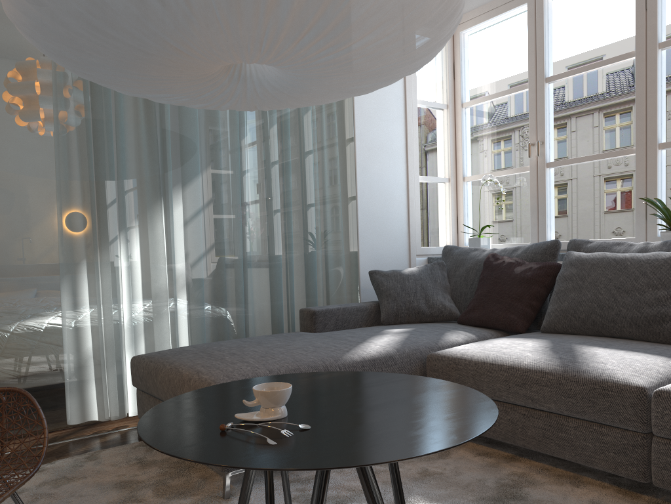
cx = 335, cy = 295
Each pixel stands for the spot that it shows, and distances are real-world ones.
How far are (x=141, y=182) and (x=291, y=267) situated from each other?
99 centimetres

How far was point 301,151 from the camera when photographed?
351 centimetres

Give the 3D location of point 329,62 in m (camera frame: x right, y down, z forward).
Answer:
(-0.02, -0.74, 1.83)

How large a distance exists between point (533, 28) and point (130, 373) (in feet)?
10.5

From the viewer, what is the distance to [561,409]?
2009 mm

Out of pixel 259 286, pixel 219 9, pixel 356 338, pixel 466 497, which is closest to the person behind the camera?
pixel 219 9

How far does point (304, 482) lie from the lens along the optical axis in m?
2.13

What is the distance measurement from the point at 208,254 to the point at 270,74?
133 centimetres

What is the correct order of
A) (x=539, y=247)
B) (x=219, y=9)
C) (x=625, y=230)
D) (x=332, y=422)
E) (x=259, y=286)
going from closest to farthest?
(x=332, y=422)
(x=219, y=9)
(x=539, y=247)
(x=259, y=286)
(x=625, y=230)

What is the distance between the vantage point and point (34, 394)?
2.69 m

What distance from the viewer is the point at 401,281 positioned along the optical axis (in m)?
3.40

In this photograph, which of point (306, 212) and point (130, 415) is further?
point (306, 212)

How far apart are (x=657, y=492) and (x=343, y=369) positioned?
1169 mm

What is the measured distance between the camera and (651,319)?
236cm

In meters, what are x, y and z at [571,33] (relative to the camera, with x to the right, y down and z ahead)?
(10.91, -12.14, 26.85)

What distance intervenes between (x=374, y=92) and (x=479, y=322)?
1.75 metres

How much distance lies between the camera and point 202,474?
226 centimetres

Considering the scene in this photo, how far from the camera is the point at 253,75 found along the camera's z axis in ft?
6.85

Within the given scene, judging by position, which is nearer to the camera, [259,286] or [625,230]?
[259,286]

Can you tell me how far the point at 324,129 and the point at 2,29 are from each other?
1.75 m

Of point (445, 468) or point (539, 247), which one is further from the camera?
point (539, 247)

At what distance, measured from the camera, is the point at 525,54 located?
1118 inches

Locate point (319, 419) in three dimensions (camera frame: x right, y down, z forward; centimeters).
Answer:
(-4, 28, 130)
